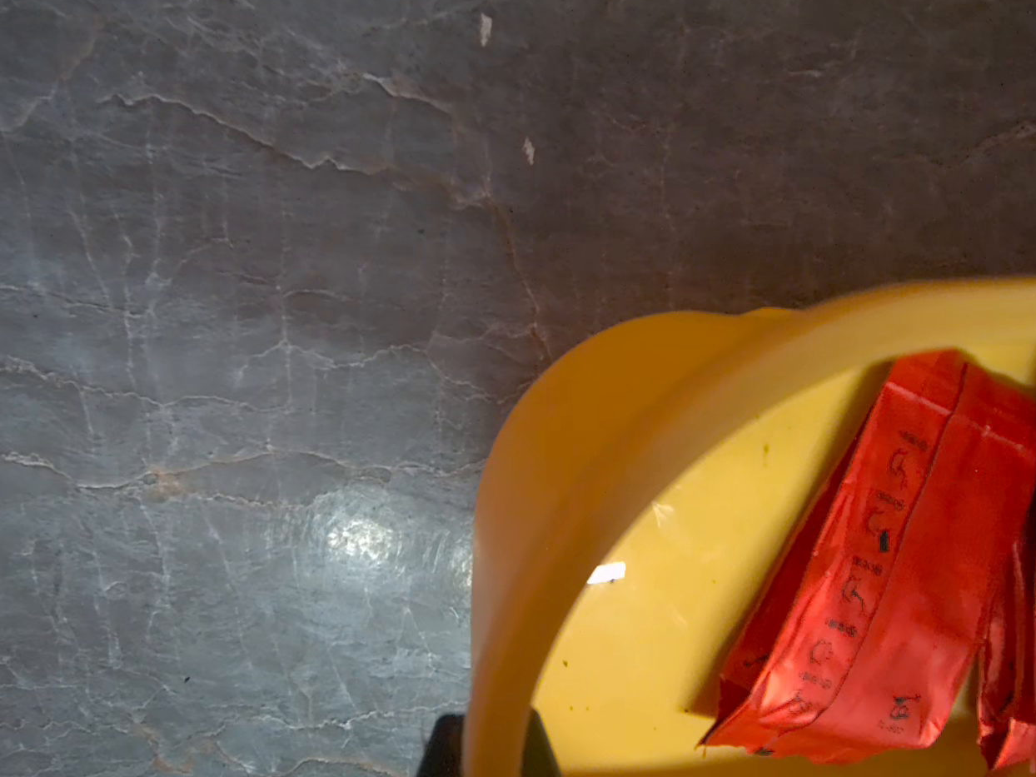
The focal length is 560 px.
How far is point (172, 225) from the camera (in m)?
0.151
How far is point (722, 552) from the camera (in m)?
0.135
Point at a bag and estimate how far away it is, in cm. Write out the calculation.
Position in the image: (845, 668)
Endpoints: (801, 754), (1003, 384)
Span in pixels = √((1003 - 801)² + (754 - 384)²) = 422 px
Physical span ≈ 9.7 cm
Distance from the camera = focal length · physical span / span in pixels = 560 · 9.7 / 422 = 12.9 cm
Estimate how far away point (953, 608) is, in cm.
13.3
